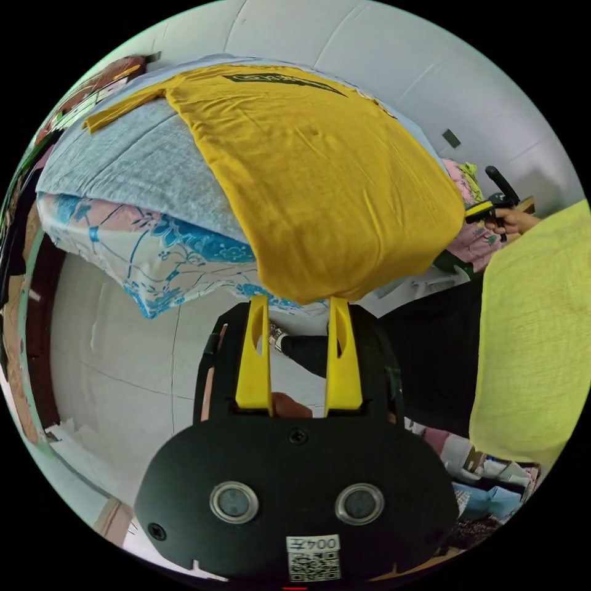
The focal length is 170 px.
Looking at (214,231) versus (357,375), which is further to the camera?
(214,231)

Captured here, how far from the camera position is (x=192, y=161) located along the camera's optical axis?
12.2 centimetres

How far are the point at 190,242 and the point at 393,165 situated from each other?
34.3 cm

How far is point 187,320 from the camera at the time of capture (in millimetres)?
987

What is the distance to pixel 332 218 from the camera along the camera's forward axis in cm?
14.8

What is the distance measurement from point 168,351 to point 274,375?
28.25 inches

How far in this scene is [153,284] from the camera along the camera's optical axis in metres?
0.14

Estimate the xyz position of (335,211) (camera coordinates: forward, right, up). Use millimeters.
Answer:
(151, 36, 84)

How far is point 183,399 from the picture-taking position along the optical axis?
870mm

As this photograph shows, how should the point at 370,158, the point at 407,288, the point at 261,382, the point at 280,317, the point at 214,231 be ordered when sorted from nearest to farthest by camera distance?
the point at 261,382 < the point at 214,231 < the point at 370,158 < the point at 280,317 < the point at 407,288

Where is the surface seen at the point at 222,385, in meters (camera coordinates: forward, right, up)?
(0.065, -0.032, -0.036)

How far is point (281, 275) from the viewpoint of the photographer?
0.13 metres

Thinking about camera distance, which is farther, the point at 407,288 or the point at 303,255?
the point at 407,288

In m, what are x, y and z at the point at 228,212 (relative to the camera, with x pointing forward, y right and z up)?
(0.119, -0.053, 0.067)

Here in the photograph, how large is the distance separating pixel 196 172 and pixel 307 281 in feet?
0.49

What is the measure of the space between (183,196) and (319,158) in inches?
6.23

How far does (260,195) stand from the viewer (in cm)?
12.5

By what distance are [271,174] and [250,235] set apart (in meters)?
0.08

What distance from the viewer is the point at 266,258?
0.12 m

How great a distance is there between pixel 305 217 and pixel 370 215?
0.265 feet

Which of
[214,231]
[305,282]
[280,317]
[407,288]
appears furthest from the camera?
[407,288]

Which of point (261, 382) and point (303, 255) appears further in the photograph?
point (303, 255)

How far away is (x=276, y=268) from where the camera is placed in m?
0.13
